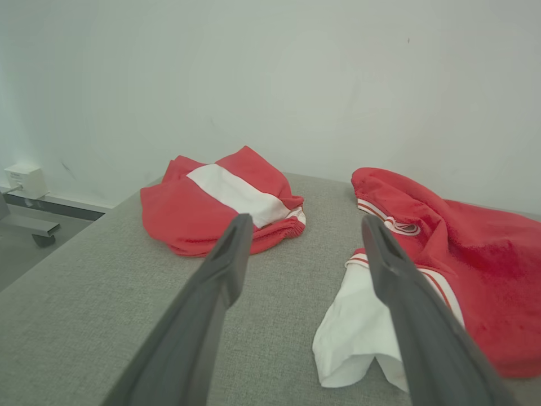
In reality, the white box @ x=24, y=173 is 4.2 inches wide.
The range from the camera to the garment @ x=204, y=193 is 12.7 inches.
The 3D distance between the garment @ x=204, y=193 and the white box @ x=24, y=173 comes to 34.0 inches.
